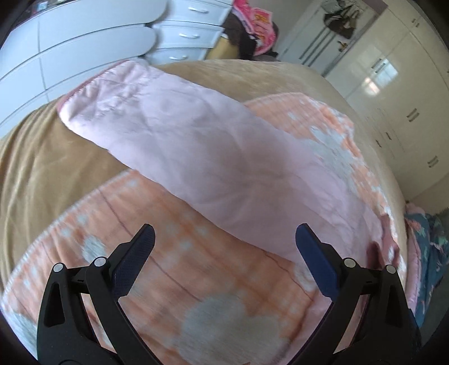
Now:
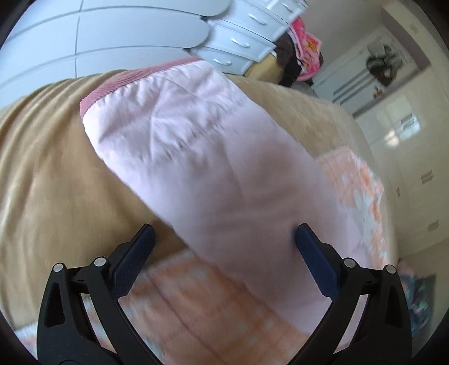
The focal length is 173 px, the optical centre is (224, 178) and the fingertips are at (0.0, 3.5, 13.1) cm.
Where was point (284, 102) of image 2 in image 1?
[214, 68]
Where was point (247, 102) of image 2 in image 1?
[162, 75]
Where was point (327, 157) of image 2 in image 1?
[261, 99]
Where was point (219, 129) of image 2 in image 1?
[137, 95]
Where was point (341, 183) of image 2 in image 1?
[286, 118]
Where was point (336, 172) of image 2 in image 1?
[274, 109]
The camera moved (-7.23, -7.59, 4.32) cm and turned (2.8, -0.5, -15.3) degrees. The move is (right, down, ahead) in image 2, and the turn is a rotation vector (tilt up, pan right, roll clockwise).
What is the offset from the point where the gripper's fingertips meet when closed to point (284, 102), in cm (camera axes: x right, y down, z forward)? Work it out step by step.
Match in image 1: (214, 68)
Lens distortion: too large to triangulate
Depth ≈ 29.3 cm
Right of the camera ≈ 11.6 cm
Down from the camera ≈ -14.7 cm
Offset = (right, down, depth) - fingertips = (11.6, -14.7, 29.3) - (0.0, 3.5, 13.1) = (11.6, -18.2, 16.2) cm
Between the fingers? no
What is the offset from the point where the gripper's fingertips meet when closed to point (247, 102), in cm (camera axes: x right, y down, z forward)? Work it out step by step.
Match in image 1: (162, 75)
Lens distortion: too large to triangulate
Depth ≈ 16.8 cm
Right of the camera ≈ 2.4 cm
Down from the camera ≈ -8.0 cm
Offset = (right, down, depth) - fingertips = (2.4, -8.0, 16.8) - (0.0, 3.5, 13.1) = (2.4, -11.5, 3.7) cm
Between the fingers? no
